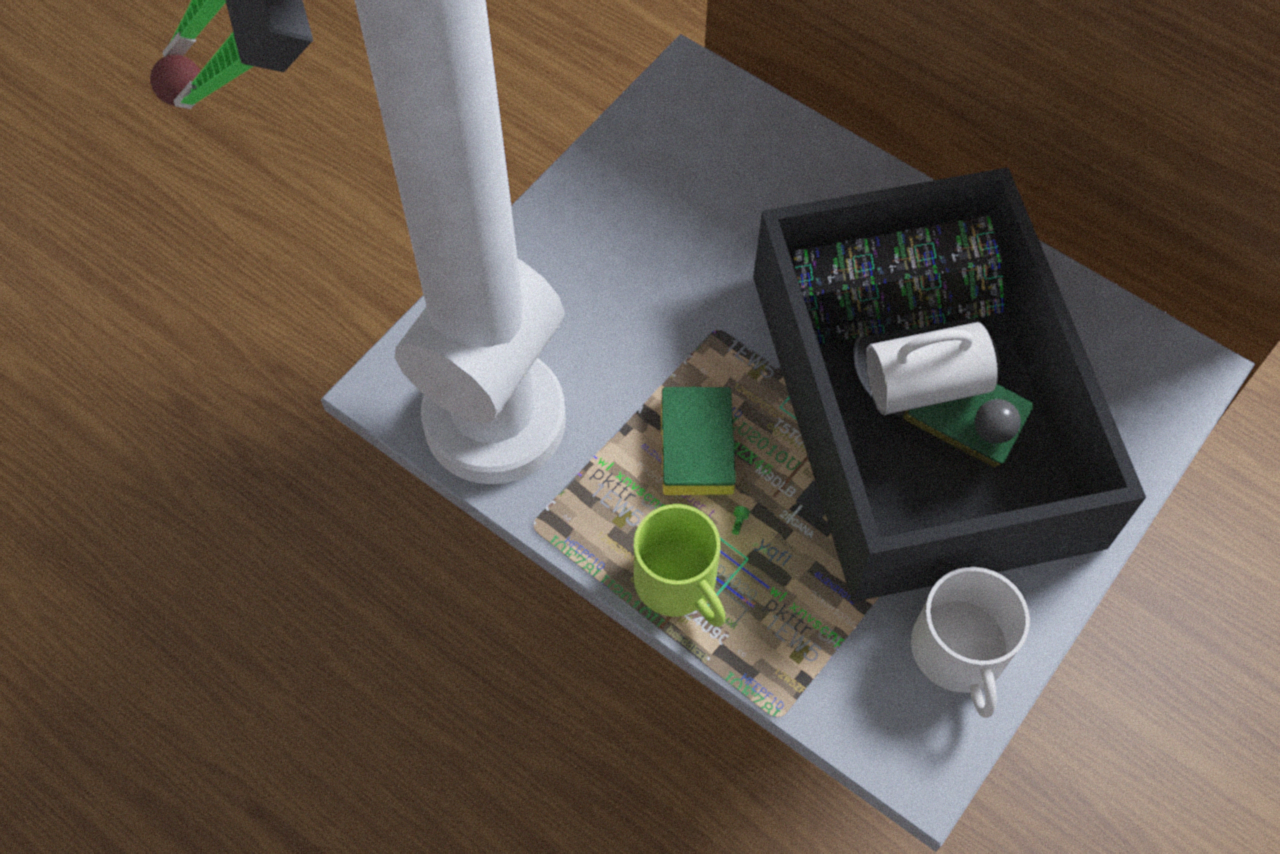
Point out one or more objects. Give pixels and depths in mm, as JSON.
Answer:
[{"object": "box", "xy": [902, 280], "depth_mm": 1437}]

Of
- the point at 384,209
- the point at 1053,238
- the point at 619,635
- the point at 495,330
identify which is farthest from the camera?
the point at 384,209

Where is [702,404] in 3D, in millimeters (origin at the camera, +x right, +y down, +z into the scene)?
(63, -23, 1473)

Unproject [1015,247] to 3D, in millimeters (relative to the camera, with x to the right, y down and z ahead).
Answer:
(380, -182, 1486)

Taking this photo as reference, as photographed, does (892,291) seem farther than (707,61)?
No

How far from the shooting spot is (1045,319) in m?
1.445

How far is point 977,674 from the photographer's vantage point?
1.320 m

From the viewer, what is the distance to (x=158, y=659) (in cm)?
224.6

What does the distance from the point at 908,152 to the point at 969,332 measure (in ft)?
1.455

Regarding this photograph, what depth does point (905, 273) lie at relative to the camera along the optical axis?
1.438 metres

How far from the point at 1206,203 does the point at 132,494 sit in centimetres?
168.3

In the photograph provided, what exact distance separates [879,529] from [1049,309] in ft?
0.888

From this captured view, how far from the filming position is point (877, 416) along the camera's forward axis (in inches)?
58.88

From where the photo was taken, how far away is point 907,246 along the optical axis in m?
1.462

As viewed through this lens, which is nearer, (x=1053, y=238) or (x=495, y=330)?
(x=495, y=330)

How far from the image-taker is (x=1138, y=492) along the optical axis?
1.328 meters

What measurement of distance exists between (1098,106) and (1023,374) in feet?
0.932

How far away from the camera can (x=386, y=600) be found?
2293 millimetres
